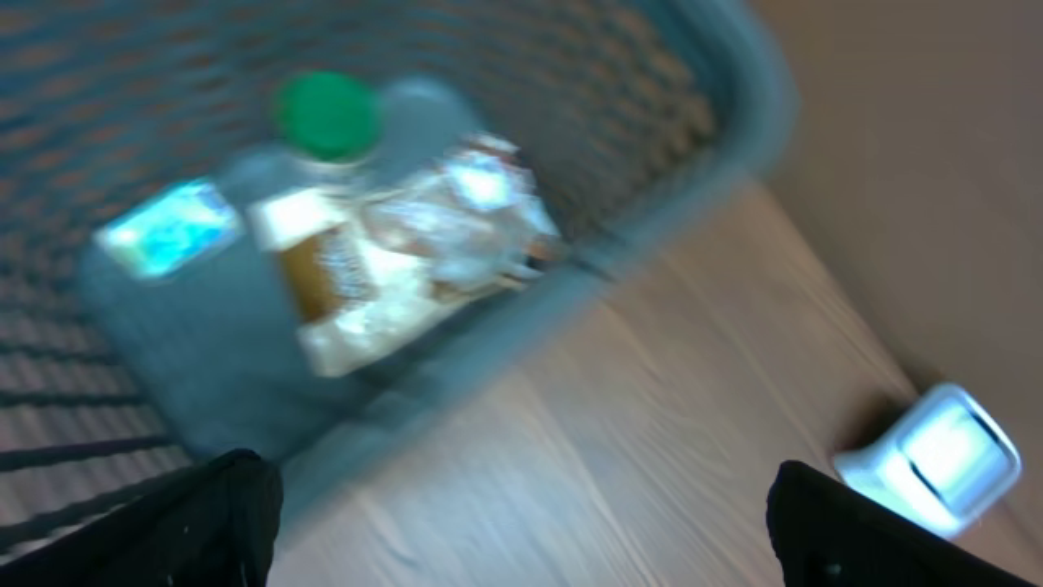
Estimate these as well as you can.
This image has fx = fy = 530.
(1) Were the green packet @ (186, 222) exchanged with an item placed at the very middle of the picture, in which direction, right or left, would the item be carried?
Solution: Left.
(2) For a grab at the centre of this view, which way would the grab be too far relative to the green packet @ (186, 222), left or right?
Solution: Right.
